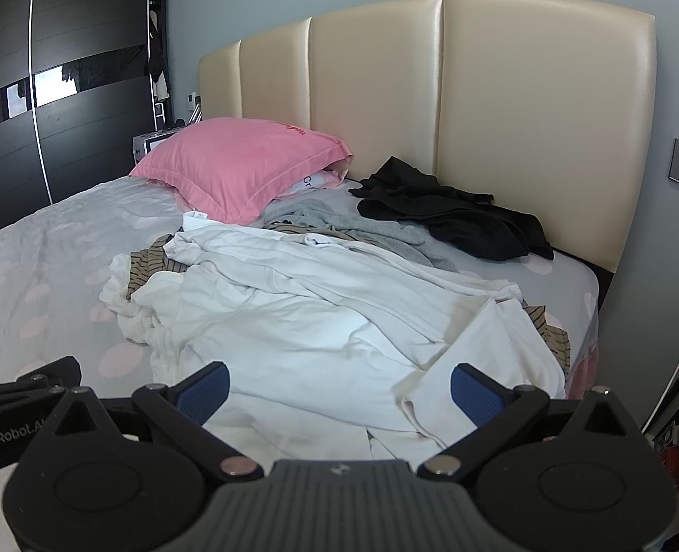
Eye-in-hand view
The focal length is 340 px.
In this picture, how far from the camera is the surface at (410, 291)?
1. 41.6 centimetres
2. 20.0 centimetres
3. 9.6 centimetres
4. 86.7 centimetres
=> 1
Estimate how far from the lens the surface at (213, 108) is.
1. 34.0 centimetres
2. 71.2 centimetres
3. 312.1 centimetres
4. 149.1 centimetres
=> 4
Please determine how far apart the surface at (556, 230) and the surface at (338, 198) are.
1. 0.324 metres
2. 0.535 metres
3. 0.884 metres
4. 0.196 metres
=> 2
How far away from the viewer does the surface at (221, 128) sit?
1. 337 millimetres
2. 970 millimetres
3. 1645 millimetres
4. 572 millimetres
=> 2
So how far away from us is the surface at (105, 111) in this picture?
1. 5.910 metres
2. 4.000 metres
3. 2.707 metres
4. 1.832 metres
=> 4
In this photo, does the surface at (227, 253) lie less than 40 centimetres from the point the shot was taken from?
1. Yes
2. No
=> 2
